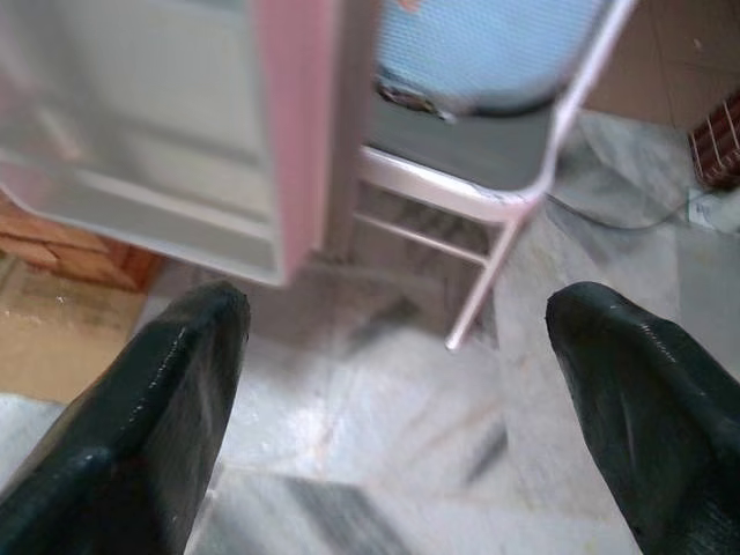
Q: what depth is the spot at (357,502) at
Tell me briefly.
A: 72.3 cm, roughly.
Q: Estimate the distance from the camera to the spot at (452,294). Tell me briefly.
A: Looks like 89.4 cm.
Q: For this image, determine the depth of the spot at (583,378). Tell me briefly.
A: Maybe 8.9 cm.
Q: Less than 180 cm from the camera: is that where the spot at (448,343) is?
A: Yes.
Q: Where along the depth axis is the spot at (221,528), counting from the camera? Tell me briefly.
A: It's about 68.3 cm away.
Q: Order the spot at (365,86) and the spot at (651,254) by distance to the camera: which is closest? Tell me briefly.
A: The spot at (365,86) is closer.
